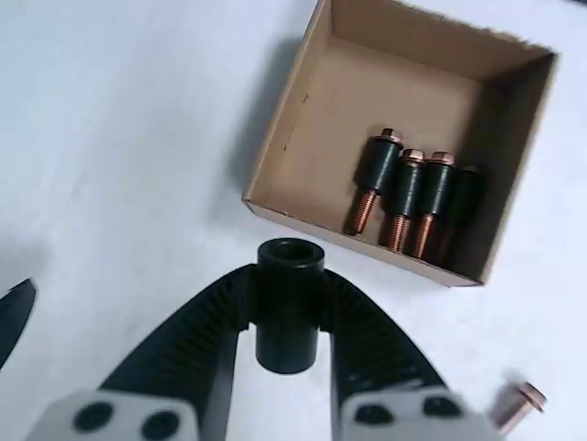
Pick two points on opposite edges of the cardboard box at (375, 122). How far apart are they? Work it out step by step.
Real span ≈ 14.9 cm
Opposite edges: (284, 90), (520, 175)
Apparent span = √((520 − 284)² + (175 − 90)²) = 251 px
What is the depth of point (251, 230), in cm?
29.6
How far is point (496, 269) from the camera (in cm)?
28.4
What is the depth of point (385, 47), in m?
0.302
